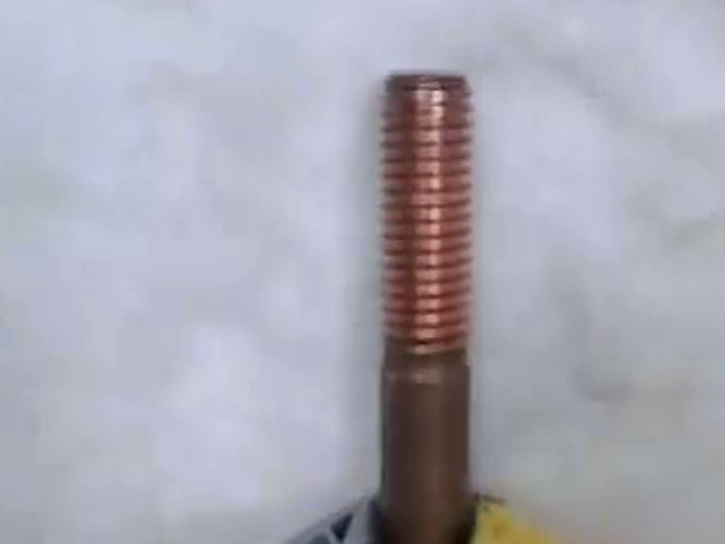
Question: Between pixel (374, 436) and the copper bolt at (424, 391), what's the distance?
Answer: 1.4 centimeters

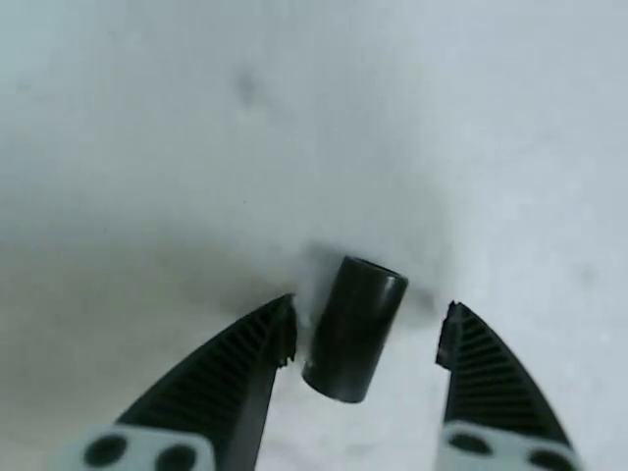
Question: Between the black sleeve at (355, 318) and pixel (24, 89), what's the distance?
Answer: 11.3 centimeters

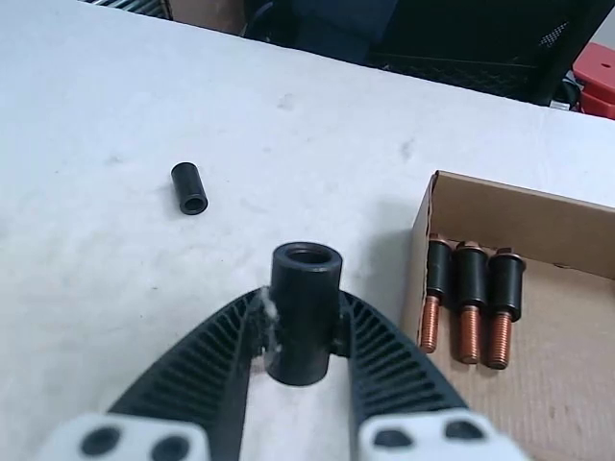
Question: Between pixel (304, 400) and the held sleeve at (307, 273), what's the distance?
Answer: 11.3 centimeters

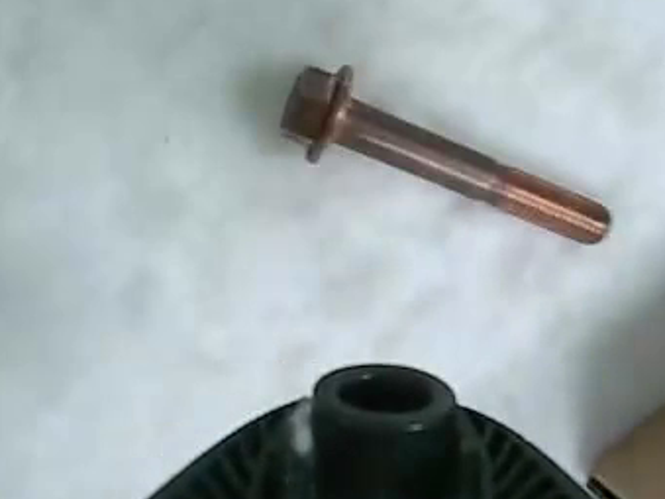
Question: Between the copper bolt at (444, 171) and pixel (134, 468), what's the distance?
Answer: 9.0 centimeters

